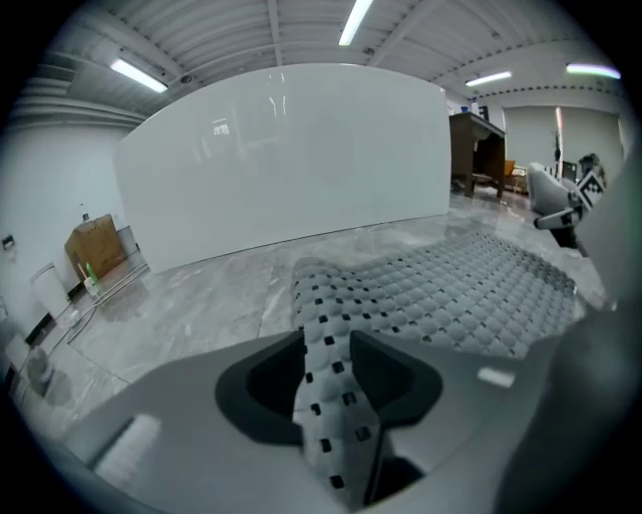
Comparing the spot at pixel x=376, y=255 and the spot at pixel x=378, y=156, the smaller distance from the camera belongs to the spot at pixel x=376, y=255.
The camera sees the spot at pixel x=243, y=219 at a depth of 43.7 centimeters.
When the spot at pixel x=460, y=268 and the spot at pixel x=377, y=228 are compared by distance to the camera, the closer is the spot at pixel x=460, y=268.
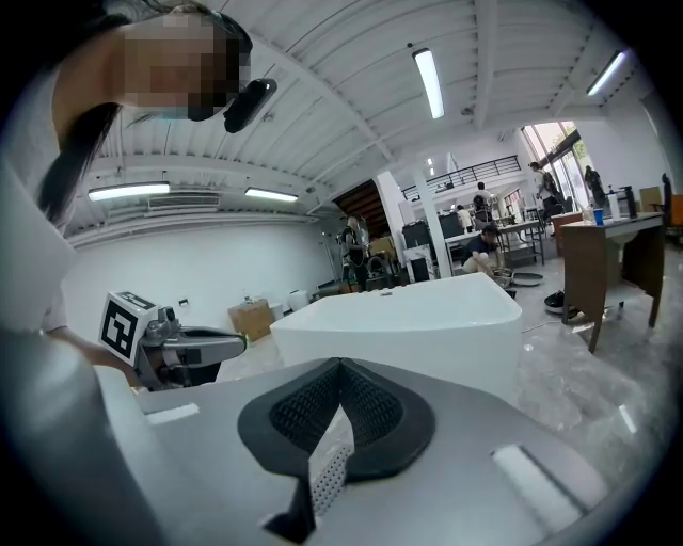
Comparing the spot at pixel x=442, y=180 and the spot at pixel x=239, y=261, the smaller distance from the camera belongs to the spot at pixel x=239, y=261.
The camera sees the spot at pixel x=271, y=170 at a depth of 242.5 centimeters.
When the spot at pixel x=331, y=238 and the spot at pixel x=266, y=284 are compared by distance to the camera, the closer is the spot at pixel x=266, y=284.
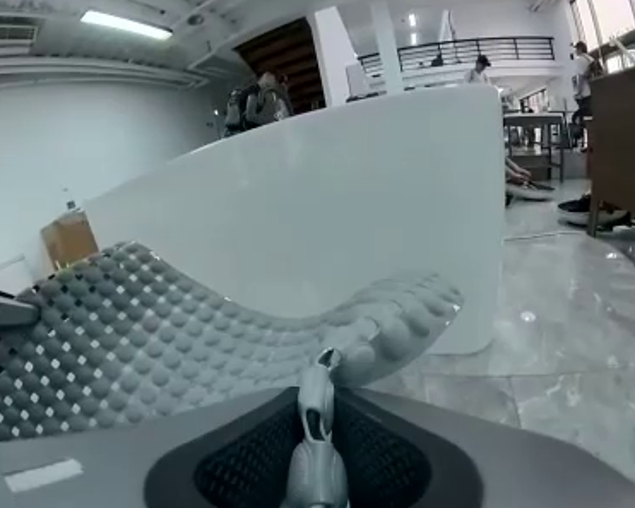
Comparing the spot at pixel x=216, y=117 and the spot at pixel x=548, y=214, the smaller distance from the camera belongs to the spot at pixel x=548, y=214.
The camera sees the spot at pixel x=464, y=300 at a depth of 48.1 centimeters.
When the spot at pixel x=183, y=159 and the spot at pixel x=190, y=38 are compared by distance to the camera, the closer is the spot at pixel x=183, y=159.
